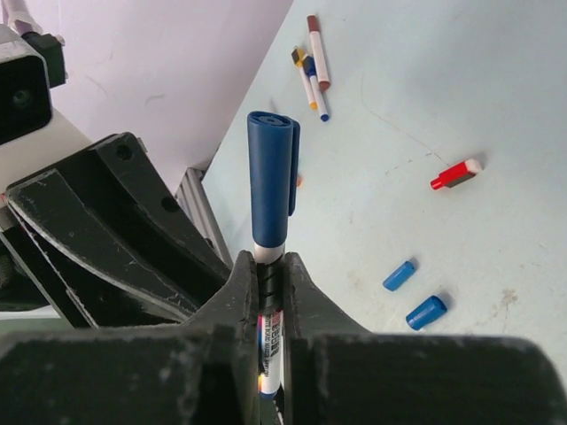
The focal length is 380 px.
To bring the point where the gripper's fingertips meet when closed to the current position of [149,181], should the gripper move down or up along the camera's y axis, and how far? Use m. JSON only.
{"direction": "up", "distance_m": 0.033}

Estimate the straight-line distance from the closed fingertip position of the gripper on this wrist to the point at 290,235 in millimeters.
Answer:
338

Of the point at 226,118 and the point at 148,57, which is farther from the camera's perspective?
the point at 226,118

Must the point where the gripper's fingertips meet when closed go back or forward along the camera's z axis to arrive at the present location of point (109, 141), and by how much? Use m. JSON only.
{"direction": "forward", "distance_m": 0.027}

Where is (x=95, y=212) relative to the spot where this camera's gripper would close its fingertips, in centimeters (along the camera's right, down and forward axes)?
(-7.7, -1.8, 1.3)

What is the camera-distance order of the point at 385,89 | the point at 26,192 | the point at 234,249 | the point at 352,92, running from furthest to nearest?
the point at 234,249 → the point at 352,92 → the point at 385,89 → the point at 26,192

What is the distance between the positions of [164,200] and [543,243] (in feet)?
0.821

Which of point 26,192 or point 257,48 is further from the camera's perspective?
point 257,48

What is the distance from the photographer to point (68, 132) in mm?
178

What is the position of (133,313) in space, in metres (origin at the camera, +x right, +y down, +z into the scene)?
(-0.071, 0.048, 0.178)

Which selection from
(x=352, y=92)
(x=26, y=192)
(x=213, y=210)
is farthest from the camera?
(x=213, y=210)

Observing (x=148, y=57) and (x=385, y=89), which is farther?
(x=148, y=57)

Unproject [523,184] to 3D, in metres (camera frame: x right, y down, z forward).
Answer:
(0.174, -0.020, 0.280)

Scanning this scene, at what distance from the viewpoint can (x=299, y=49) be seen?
52.8cm

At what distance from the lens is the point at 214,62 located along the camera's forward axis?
665 millimetres

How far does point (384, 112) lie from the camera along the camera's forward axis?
395 millimetres

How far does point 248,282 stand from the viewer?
107 millimetres

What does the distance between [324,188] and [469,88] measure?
0.599ft

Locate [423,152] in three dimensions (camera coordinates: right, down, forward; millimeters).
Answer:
(128, -55, 351)

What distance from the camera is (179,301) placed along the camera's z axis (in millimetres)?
152

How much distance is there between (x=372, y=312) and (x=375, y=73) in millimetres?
252

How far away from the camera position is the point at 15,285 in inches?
9.72

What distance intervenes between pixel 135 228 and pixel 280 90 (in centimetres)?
43.4

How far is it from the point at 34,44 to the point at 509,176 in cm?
30.7

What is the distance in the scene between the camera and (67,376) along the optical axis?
0.032 metres

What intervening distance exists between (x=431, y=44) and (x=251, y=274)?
34.2 cm

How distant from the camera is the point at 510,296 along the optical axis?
0.274 m
